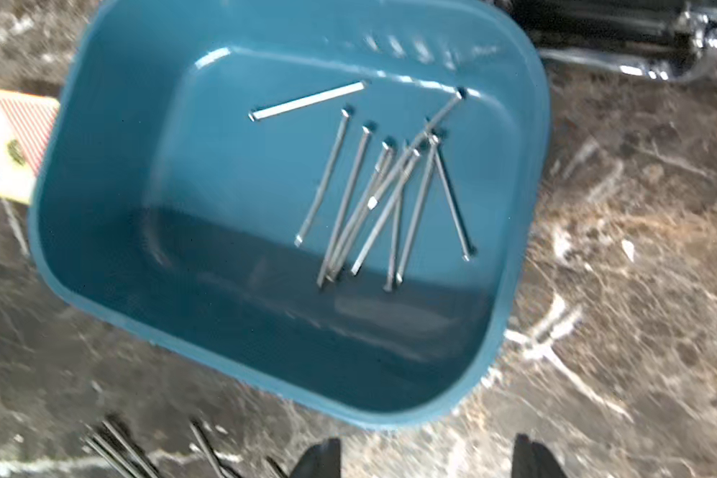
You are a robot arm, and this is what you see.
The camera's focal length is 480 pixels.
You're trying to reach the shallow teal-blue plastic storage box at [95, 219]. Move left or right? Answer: left
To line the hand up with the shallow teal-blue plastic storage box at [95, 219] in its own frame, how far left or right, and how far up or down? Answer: 18.1 centimetres to the left, 4.8 centimetres down
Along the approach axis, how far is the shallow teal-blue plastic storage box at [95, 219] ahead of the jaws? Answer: 16.7 centimetres
